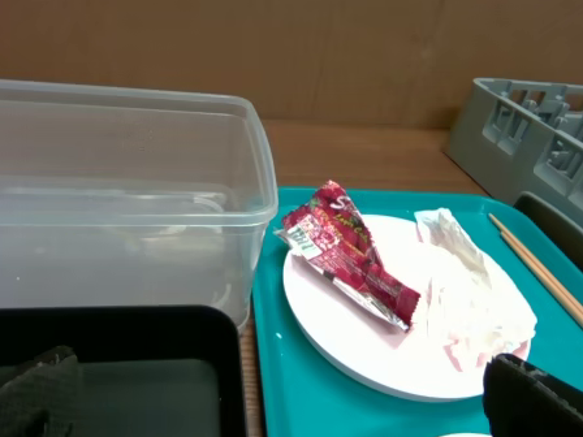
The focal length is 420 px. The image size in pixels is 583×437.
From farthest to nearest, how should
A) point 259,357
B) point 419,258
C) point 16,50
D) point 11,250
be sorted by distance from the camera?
1. point 16,50
2. point 419,258
3. point 259,357
4. point 11,250

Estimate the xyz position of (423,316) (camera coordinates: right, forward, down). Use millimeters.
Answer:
(102, 327, 76)

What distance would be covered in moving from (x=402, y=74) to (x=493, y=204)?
0.24 m

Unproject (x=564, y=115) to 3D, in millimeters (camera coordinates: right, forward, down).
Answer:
(395, 615, -150)

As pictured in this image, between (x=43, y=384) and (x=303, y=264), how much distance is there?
265mm

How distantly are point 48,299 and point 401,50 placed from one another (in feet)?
1.75

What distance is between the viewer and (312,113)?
2.043 feet

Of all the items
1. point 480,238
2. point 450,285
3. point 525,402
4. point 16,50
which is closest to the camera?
point 525,402

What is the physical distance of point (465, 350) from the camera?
0.982 ft

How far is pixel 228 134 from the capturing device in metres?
0.38

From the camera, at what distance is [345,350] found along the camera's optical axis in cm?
28.8

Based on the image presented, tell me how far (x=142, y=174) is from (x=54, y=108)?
0.09 metres

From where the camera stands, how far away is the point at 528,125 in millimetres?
474

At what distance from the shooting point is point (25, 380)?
2.93 inches

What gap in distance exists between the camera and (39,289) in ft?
0.78

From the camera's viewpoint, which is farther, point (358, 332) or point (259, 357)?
point (358, 332)

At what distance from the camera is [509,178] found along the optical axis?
19.55 inches

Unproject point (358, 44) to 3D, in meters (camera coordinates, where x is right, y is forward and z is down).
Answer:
(0.091, 0.573, -0.235)

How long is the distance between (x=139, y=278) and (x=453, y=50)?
0.55 metres

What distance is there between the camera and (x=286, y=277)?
0.32 metres

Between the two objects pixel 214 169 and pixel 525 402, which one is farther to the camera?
pixel 214 169

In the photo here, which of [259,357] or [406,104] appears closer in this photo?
[259,357]

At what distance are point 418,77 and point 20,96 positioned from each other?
501 millimetres
